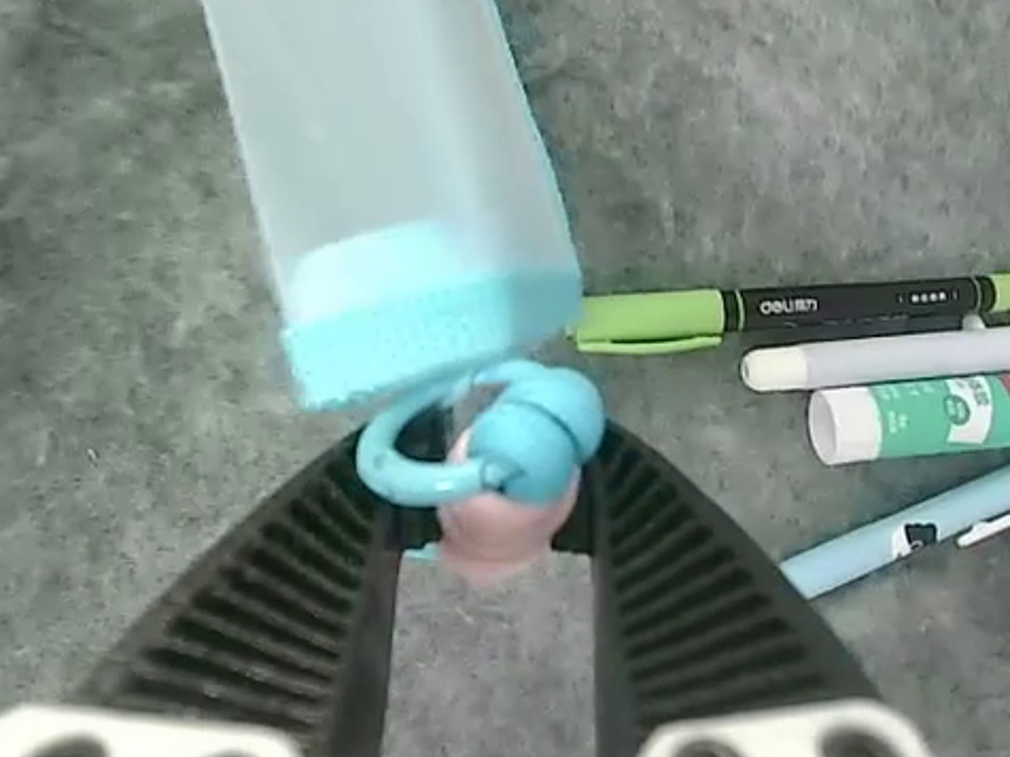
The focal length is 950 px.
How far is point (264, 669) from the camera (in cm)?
8.5
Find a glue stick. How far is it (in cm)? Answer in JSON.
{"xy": [968, 412], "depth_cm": 25.4}
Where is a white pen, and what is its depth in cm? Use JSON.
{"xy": [989, 346], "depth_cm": 26.0}
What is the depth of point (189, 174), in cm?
24.2
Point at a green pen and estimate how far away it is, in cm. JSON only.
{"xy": [820, 306], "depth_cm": 25.5}
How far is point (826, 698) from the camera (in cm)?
8.2
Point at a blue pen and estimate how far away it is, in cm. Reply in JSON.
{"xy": [934, 512], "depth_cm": 26.0}
